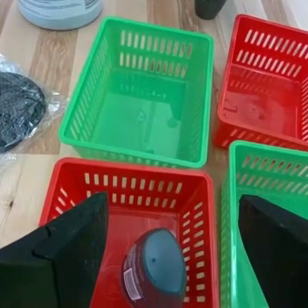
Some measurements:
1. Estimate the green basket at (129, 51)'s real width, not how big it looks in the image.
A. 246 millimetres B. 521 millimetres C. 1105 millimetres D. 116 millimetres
D. 116 millimetres
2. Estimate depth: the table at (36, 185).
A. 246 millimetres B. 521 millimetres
A. 246 millimetres
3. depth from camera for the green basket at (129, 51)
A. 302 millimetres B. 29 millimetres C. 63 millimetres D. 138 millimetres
A. 302 millimetres
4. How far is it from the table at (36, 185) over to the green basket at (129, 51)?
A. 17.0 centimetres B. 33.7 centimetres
A. 17.0 centimetres
